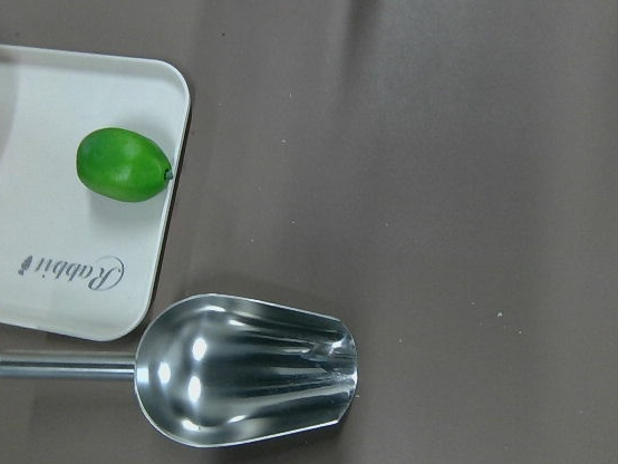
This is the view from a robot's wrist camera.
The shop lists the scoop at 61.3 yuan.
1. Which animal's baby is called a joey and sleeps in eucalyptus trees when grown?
The koala
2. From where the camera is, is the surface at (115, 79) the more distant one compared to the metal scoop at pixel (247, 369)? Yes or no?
Yes.
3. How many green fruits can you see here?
Just one
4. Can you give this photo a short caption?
Tabletop with a tray and a shiny scoop
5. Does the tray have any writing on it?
Yes, there is a word printed on the tray.
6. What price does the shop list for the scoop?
The shop lists it at 61.3 yuan.
